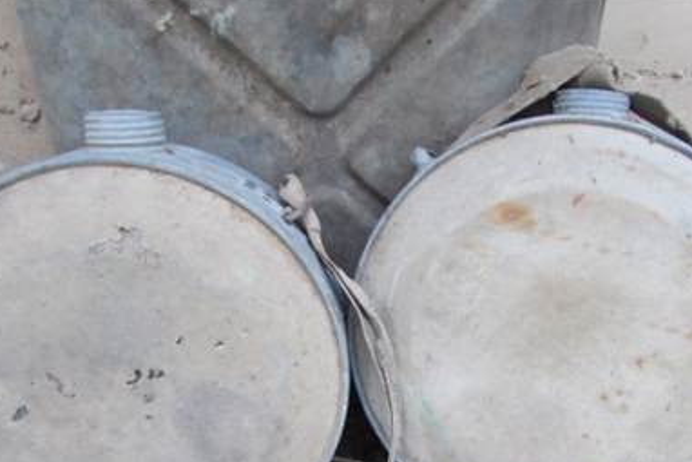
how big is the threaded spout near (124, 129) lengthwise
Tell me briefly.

The maximum extent of the threaded spout near (124, 129) is roughly 4.5 cm.

